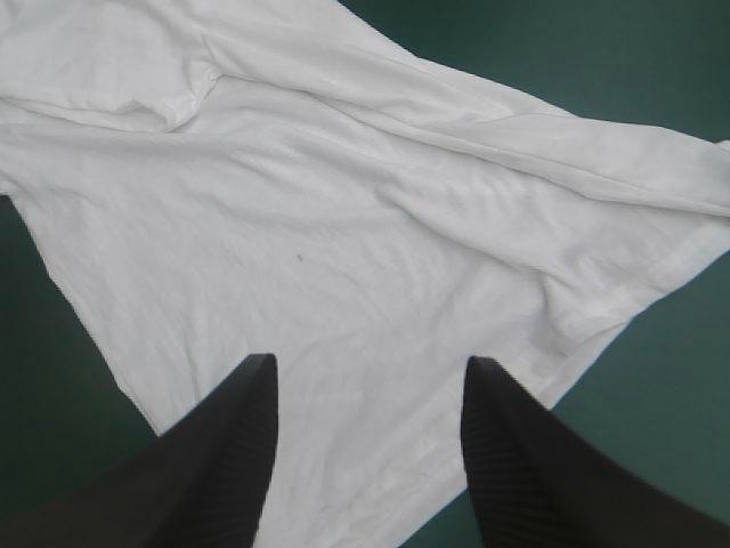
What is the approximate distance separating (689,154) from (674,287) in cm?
8.3

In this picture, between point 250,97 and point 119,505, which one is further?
point 250,97

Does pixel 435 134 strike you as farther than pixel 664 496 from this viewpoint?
Yes

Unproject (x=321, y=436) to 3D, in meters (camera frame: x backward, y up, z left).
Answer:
(-0.340, -0.114, 0.026)

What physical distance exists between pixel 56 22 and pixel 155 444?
1.563 ft

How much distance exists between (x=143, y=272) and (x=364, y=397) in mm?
176

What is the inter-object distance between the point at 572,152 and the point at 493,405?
29.8 cm

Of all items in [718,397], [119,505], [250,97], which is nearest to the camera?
[119,505]

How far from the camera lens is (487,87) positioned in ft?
1.258

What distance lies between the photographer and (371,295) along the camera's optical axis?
36.3 cm

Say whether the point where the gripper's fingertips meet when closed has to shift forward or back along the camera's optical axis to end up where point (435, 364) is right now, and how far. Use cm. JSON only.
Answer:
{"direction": "forward", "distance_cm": 22.4}

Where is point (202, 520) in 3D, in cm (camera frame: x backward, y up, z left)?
(-7.2, -3.4, 2.0)

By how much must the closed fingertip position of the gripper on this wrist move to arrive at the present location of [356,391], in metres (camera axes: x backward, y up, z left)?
(-0.226, -0.057, 0.006)

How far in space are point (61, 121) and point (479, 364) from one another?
0.424 m

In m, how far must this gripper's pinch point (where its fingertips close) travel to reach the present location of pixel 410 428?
0.226

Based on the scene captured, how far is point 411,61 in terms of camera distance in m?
0.399

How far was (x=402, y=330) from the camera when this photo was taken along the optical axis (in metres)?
0.355

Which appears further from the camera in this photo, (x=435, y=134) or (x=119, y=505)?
(x=435, y=134)

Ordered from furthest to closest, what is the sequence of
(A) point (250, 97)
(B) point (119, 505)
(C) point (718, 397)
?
(A) point (250, 97)
(C) point (718, 397)
(B) point (119, 505)

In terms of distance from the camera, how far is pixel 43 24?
0.455 meters

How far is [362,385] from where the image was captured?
34.9cm

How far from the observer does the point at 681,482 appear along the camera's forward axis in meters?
0.307

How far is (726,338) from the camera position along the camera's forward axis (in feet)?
1.054

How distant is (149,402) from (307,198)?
6.59 inches

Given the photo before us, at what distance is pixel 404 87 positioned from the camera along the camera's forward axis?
39.6 cm

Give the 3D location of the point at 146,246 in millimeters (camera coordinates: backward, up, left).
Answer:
(-397, 1, 152)

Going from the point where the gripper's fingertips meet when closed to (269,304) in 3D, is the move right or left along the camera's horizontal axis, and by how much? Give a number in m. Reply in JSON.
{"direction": "left", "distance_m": 0.063}
